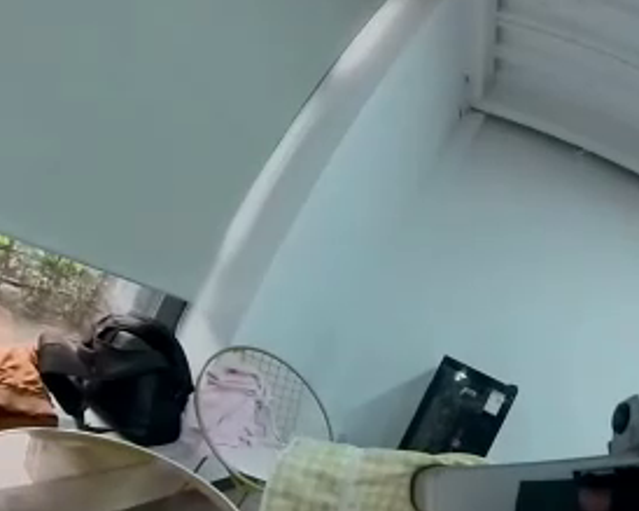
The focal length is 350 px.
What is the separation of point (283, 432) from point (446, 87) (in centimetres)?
203.1

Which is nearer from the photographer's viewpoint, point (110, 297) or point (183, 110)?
point (183, 110)

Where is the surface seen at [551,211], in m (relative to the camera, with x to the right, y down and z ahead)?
(1.437, -0.352, 1.982)

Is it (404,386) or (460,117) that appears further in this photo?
(460,117)

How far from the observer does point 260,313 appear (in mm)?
1272

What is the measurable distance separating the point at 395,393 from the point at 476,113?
204.7 centimetres

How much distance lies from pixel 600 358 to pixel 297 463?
219.4cm

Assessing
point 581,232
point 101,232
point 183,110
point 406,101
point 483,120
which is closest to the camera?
point 101,232

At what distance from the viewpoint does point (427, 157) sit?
2206 mm

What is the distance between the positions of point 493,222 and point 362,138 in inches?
44.20

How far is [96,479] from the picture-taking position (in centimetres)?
73.4

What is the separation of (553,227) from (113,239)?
7.318 ft

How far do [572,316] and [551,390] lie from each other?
0.471 meters

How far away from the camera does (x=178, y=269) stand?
1.175 m

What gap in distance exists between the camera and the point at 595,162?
6.580 feet

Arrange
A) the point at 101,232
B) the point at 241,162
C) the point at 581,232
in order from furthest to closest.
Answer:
1. the point at 581,232
2. the point at 241,162
3. the point at 101,232

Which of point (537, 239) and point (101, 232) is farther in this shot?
point (537, 239)

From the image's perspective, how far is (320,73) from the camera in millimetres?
1436

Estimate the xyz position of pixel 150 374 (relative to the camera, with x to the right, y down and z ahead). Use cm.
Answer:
(-46.3, 29.4, 89.6)

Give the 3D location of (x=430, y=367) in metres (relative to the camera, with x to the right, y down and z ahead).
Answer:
(0.629, 0.632, 1.882)

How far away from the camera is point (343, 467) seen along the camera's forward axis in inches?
5.85

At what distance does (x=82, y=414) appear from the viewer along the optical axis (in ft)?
2.837

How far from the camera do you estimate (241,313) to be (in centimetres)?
121.2
